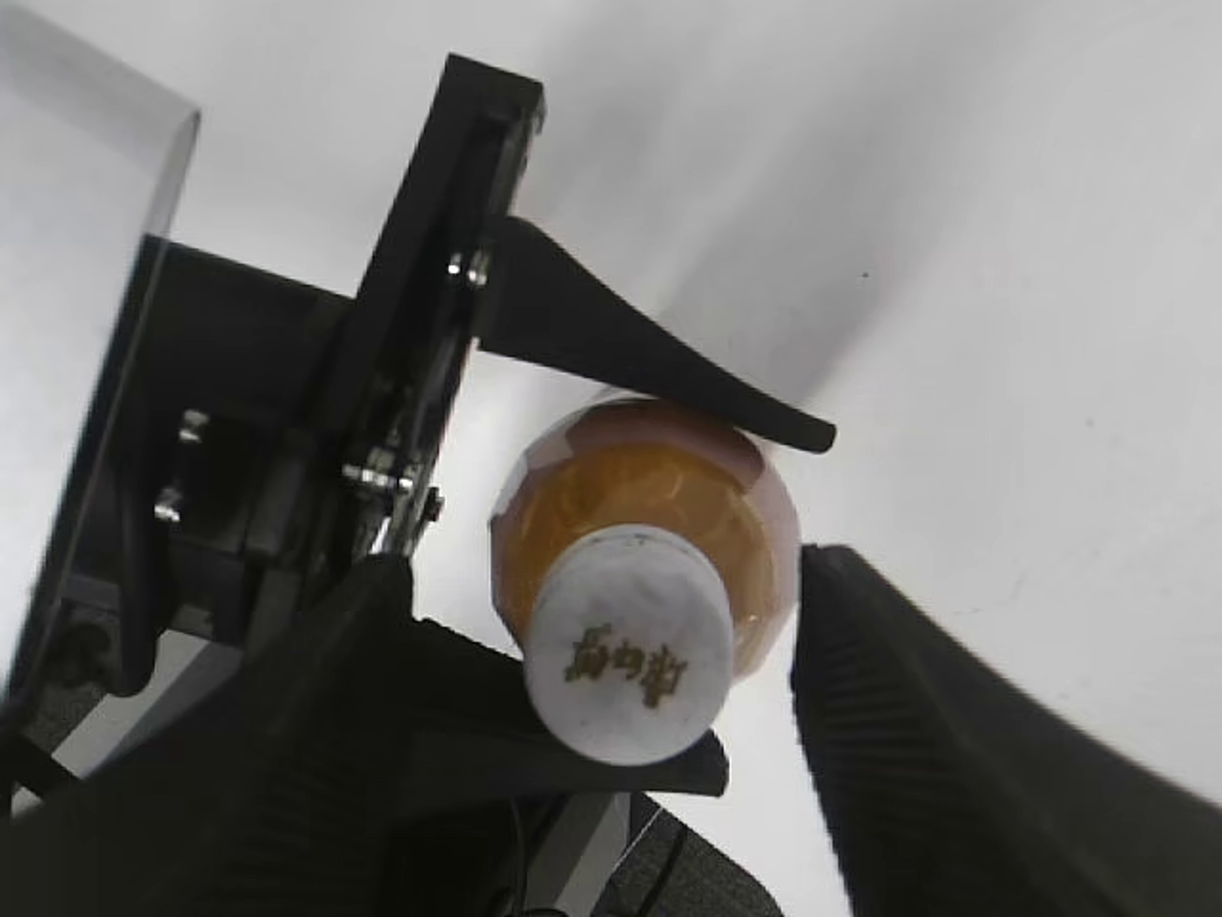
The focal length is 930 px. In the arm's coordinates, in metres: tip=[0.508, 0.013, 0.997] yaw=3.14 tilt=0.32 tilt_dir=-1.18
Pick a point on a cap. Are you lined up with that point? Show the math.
Cap: at (632, 667)
Where the gripper would land: (609, 612)
Error right in the picture ≈ 0.003 m
Error up in the picture ≈ -0.008 m
Picture right, in the arm's axes = (cos(yaw), sin(yaw)) = (cos(3.14), sin(3.14)) = (-1.000, 0.002)
Picture up, in the arm's axes = (-sin(yaw), cos(yaw)) = (-0.002, -1.000)
Move = error right × picture right + error up × picture up = 0.003 × (-1.000, 0.002) + (-0.008) × (-0.002, -1.000) = (-0.003, 0.008) m
Target = tip + move = (0.508, 0.013) + (-0.003, 0.008) = (0.505, 0.021) m
Distance to move = √((-0.003)² + 0.008²) = 0.009 m
Lined up (within 0.02 m)? 0.009 < 0.02, so yes
